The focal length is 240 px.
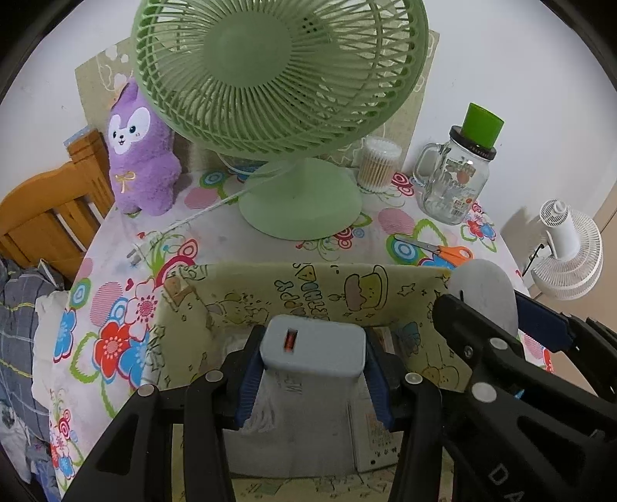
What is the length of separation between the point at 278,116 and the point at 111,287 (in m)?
0.288

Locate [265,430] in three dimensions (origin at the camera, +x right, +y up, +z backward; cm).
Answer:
(-3.7, -13.1, -16.0)

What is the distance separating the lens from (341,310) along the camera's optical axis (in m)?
0.175

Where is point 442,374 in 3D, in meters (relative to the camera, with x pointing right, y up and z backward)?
(0.094, -0.074, -0.139)

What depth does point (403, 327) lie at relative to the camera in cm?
20.0

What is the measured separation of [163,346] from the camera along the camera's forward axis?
115 millimetres

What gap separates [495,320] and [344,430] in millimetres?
148

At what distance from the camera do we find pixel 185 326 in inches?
5.61

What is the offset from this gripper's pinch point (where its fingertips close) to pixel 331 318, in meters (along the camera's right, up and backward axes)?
(0.016, -0.003, -0.053)

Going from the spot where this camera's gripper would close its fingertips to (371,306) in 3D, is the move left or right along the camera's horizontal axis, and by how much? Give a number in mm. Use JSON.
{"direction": "right", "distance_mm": 45}

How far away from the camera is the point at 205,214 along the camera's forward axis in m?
0.308

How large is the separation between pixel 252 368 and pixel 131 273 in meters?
0.263

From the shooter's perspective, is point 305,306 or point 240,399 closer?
point 240,399

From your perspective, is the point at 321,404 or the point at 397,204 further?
the point at 397,204

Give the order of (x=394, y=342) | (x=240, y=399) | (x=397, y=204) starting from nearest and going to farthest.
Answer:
(x=240, y=399) < (x=394, y=342) < (x=397, y=204)

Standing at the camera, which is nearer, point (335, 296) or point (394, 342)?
point (335, 296)

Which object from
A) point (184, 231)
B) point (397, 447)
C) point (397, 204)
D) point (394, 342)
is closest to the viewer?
point (397, 447)

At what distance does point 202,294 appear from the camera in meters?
0.154

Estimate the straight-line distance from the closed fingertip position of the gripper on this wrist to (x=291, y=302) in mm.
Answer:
38

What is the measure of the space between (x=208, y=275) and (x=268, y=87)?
0.124m

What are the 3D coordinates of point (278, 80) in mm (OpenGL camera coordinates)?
(-20, 114, -108)

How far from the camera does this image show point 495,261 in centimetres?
29.6

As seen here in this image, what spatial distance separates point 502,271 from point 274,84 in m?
0.172

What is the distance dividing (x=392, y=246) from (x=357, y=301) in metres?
0.155

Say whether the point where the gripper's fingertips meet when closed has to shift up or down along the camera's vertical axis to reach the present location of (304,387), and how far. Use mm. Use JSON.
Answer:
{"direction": "down", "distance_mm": 21}

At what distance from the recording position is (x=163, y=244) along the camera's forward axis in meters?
0.273

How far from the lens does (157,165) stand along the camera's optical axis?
0.257 meters
